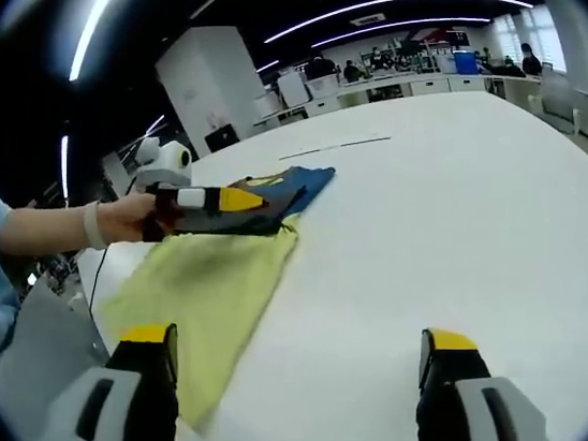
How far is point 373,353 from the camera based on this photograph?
0.118 metres

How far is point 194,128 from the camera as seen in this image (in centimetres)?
298.0

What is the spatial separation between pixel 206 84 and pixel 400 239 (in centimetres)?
323.7

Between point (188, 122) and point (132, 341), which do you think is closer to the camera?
point (132, 341)

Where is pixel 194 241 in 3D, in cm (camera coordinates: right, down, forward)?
(-16.1, 3.5, 34.3)

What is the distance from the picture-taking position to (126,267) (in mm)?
418

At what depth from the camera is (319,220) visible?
0.822 feet

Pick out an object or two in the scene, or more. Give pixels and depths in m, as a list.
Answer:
- template [197,292]: 0.238 m
- counter [455,228]: 0.158 m
- garment [275,195]: 0.331 m

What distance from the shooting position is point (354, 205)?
24.4 cm

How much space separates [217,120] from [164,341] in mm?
3178

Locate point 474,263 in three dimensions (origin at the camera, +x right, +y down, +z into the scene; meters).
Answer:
(0.134, 0.031, 0.127)

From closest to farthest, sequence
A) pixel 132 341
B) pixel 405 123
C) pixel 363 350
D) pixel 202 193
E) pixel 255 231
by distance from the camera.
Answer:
pixel 132 341 → pixel 363 350 → pixel 202 193 → pixel 255 231 → pixel 405 123

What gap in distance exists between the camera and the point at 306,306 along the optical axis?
0.170 m

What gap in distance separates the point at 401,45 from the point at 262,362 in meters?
6.193

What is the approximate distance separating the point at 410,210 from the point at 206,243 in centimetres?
27.7

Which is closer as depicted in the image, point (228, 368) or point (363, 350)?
point (363, 350)

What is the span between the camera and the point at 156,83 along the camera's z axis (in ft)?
9.789

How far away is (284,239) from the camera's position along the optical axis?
246mm
